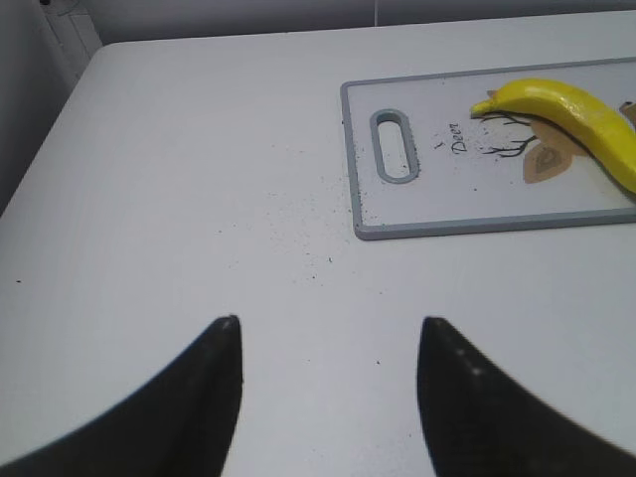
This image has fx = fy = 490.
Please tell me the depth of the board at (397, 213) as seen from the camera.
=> The camera is 42.9 centimeters from the board at (397, 213).
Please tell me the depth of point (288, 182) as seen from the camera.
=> The camera is 47.0 centimeters from point (288, 182).
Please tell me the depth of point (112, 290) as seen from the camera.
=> The camera is 40.3 centimeters from point (112, 290).
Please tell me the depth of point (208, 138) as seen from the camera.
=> The camera is 52.0 centimeters from point (208, 138).
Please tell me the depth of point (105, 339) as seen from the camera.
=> The camera is 37.5 centimeters from point (105, 339).
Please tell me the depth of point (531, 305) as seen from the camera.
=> The camera is 36.9 centimeters from point (531, 305).
